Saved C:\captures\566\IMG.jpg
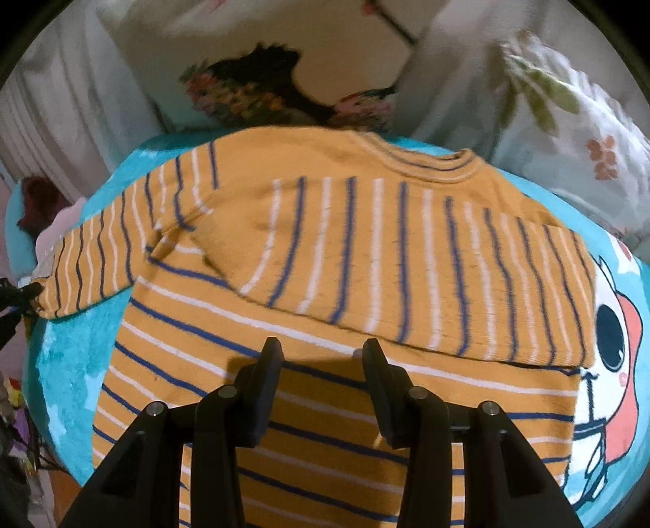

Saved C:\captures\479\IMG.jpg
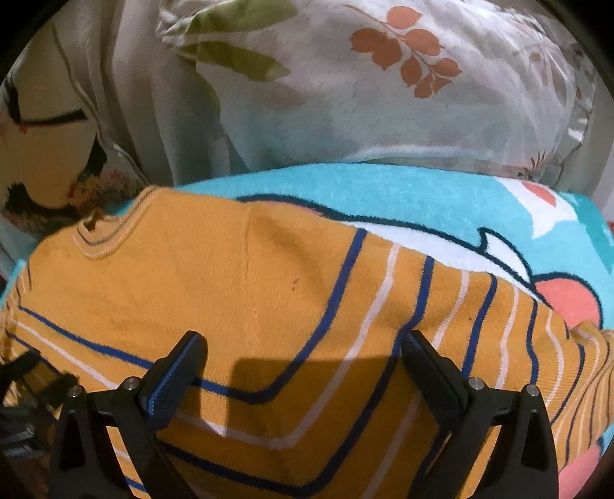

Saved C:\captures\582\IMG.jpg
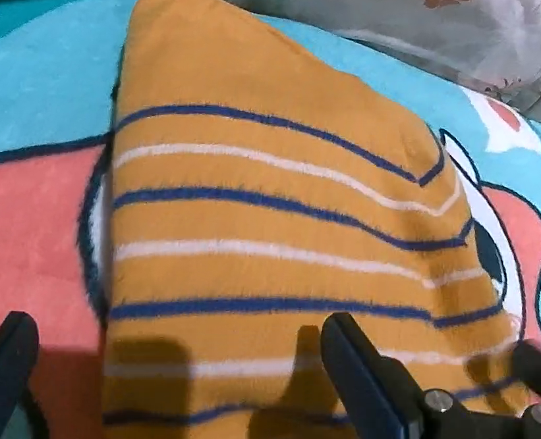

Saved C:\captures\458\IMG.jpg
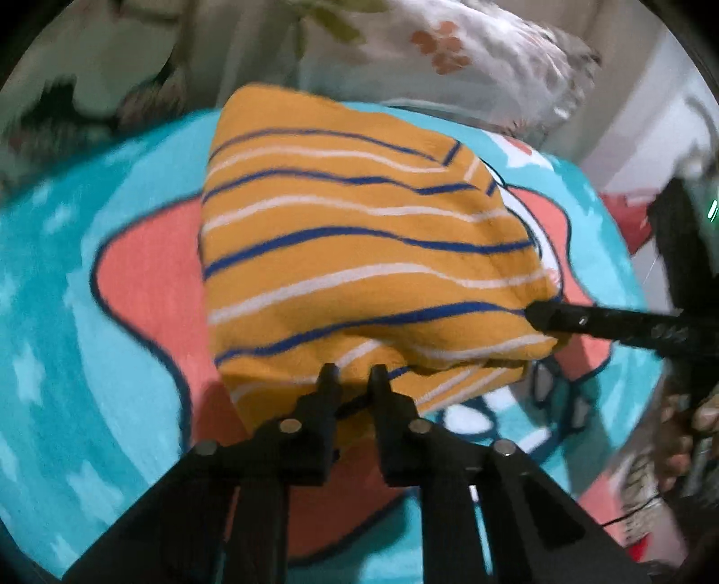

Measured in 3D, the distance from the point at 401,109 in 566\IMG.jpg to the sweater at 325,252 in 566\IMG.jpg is 271 millimetres.
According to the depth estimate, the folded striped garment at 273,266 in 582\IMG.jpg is 151 millimetres from the camera.
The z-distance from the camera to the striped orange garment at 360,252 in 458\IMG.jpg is 122 millimetres.
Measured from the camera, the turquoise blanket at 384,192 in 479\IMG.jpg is 177 millimetres away.
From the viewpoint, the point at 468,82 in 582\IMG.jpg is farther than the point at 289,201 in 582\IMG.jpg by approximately 252 millimetres.
